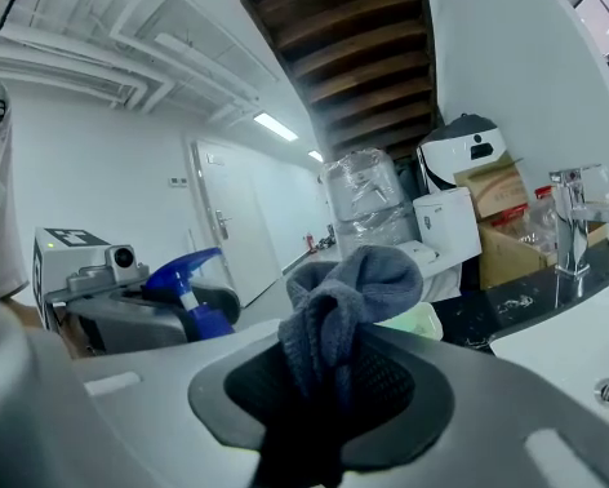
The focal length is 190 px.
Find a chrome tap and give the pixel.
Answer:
(567, 221)

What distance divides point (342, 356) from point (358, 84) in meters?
1.901

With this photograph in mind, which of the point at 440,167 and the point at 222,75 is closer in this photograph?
the point at 440,167

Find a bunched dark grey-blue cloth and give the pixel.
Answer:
(339, 320)

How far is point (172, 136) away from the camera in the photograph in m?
1.674

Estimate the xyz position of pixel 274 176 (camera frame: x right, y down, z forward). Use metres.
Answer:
(-0.556, -1.196, 3.343)

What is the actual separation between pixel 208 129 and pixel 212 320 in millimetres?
2766

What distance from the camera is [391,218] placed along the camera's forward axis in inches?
45.09

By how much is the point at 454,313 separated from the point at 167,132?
247.5 cm

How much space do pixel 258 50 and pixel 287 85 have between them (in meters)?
0.694

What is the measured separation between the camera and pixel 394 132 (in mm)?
1812

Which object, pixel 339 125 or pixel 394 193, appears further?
pixel 339 125

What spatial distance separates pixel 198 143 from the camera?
76.24 inches

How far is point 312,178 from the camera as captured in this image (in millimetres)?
4903

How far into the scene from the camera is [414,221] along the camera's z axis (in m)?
1.126

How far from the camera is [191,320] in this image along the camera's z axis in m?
0.090

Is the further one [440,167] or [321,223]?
[321,223]

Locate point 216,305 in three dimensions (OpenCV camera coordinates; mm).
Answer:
(-57, 40, 121)

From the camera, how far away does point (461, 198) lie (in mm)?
685
